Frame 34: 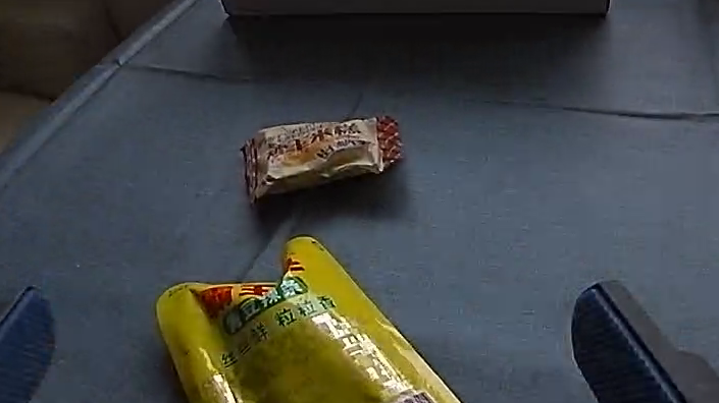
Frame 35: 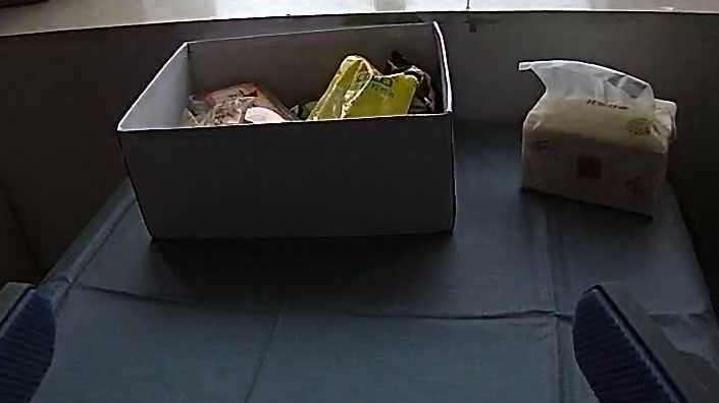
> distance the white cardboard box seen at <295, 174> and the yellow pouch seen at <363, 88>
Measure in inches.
4.4
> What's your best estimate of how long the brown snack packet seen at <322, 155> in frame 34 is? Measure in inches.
3.2
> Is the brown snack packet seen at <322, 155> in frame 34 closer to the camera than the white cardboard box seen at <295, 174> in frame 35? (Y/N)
Y
